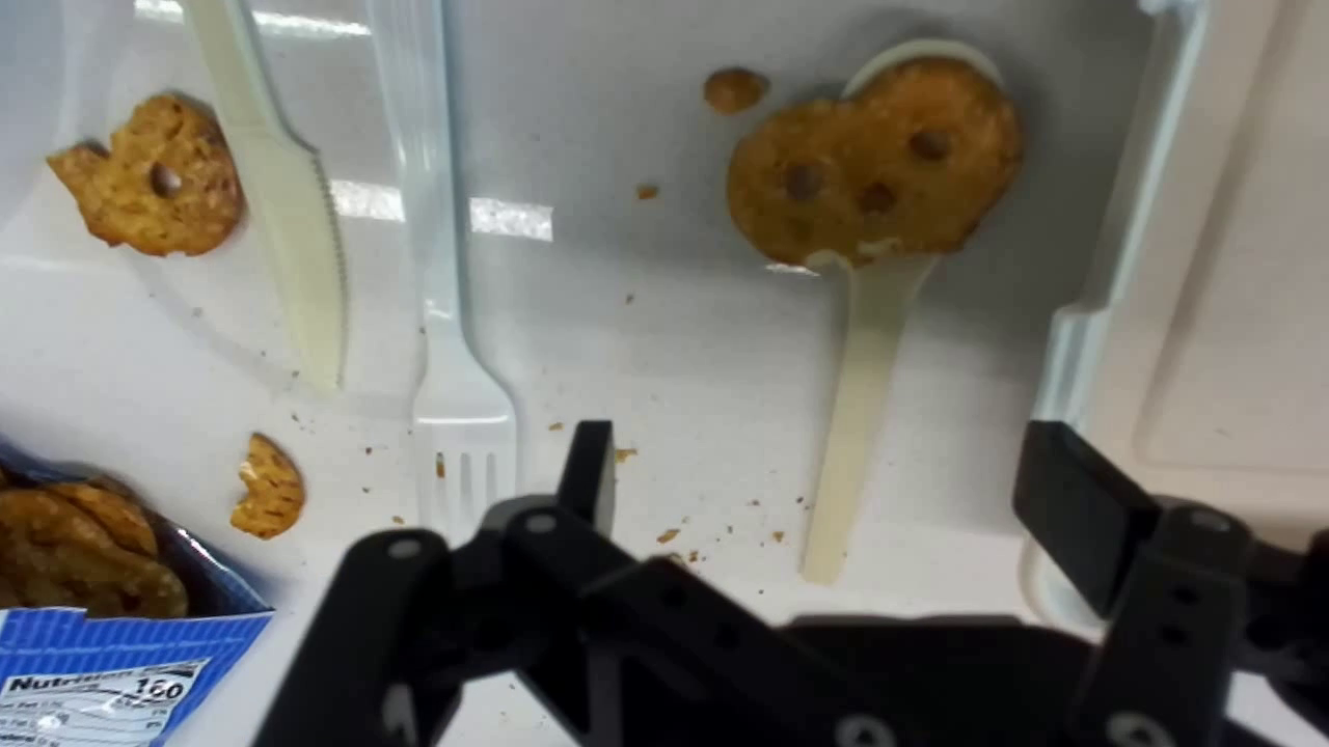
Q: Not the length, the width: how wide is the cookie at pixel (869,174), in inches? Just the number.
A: 1.4
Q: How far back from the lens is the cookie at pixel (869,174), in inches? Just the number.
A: 6.4
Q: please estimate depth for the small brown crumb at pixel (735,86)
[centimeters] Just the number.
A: 16.4
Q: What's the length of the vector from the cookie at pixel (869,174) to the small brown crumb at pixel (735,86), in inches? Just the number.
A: 1.4
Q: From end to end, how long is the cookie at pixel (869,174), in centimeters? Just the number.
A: 6.0
